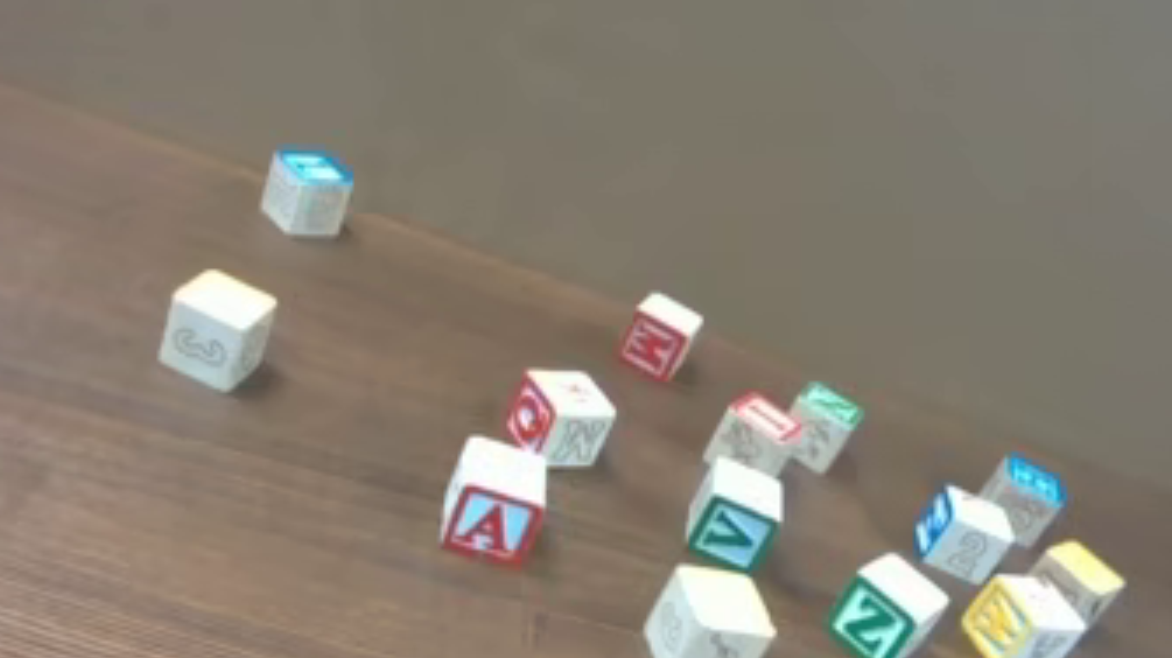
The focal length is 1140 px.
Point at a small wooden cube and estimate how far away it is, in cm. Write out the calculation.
Pixel: (222, 309)
Endpoints: (168, 308), (264, 351)
Apparent size = √((264 − 168)² + (351 − 308)²) = 105 px
Real size ≈ 3.6 cm
Distance = focal length × real size ÷ apparent size = 1140 × 3.6 ÷ 105 = 39.1 cm
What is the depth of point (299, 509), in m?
0.378
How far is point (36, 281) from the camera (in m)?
0.431
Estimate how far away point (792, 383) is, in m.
0.631
